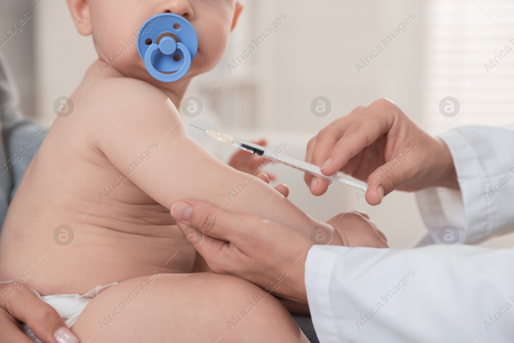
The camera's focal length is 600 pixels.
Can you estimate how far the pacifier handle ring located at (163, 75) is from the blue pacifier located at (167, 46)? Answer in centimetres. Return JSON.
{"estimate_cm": 2.0}
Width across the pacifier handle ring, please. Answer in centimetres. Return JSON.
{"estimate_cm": 3.2}
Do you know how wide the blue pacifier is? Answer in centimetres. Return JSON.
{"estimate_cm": 4.2}
